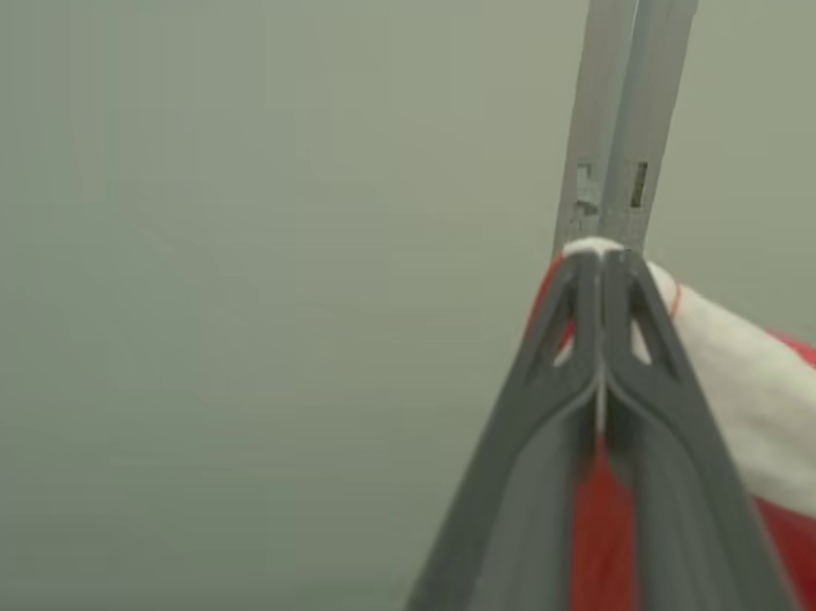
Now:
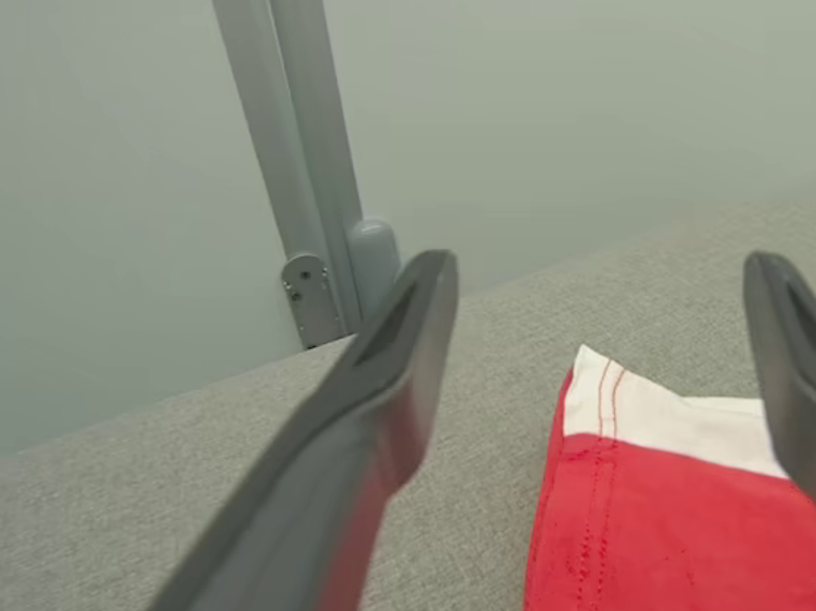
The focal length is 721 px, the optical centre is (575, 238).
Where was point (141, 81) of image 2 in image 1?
[467, 289]
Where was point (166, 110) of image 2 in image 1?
[477, 318]
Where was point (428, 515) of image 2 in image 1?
out of view
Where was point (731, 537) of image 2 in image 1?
out of view
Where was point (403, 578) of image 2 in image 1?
out of view
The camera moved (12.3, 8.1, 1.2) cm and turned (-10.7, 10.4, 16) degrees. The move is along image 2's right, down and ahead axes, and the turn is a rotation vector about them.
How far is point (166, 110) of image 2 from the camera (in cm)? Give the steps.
In image 1: (477, 318)
Lens distortion: small
Without the rotation = (477, 318) rotated by (10.7, -10.4, -16) degrees = (350, 228)
Shift in x = 350 − 166 = 184 px
Pixels from centre = 350 − 575 = -225 px
Depth = (focal length × move right − pixels from centre × move ahead) / shift = (721 × 12.3 − (-225) × 1.2) / 184 = (8868.3 − (-270)) / 184 = 9138.3 / 184 = 49.7 cm
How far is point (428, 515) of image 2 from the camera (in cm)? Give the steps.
In image 1: out of view, so can't triangulate
Depth ≈ 23.8 cm
